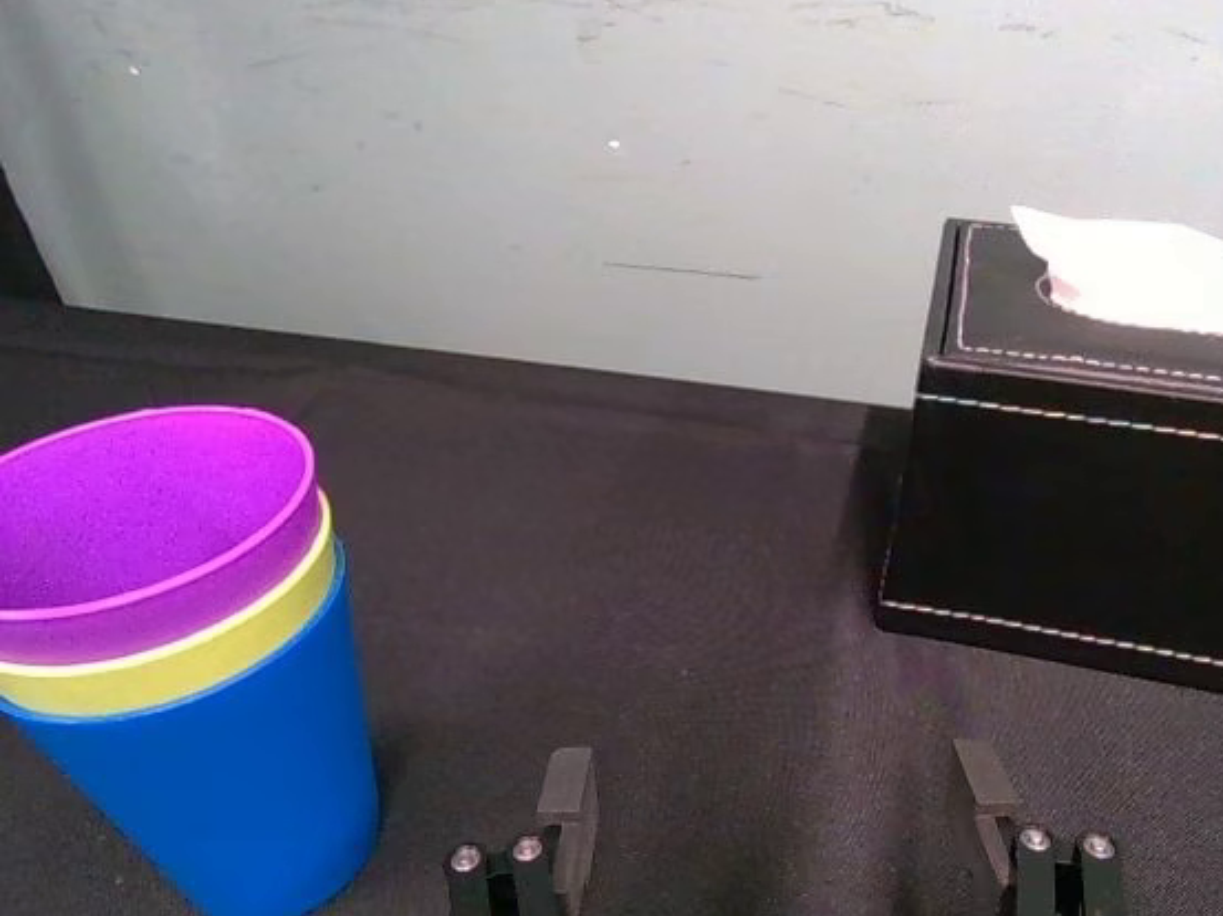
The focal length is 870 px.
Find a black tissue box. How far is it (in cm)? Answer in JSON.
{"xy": [1177, 507], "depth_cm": 22.9}
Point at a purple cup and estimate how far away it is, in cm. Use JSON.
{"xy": [149, 523], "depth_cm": 18.3}
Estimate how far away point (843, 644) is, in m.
0.275
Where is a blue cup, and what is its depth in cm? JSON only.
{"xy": [244, 788], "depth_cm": 16.3}
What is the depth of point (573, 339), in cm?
72.1
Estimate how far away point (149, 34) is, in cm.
66.3
